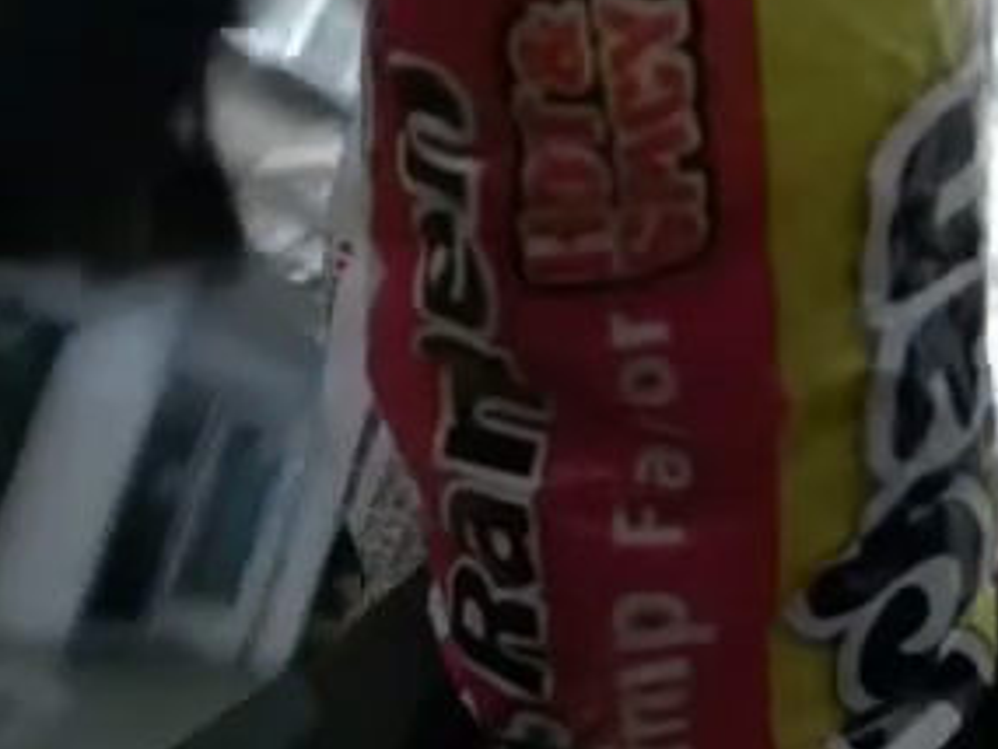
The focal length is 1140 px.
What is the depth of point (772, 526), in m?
0.070
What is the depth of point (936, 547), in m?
0.073
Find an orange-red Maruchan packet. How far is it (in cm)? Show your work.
Position in the image: (681, 383)
Edge pixels: (373, 381), (982, 373)
Apparent span = sqrt((982 - 373)**2 + (381 - 373)**2) = 609 px
Physical span ~ 3.9 cm
Depth = focal length * physical span / apparent span = 1140 * 3.9 / 609 = 7.3 cm
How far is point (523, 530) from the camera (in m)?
0.071
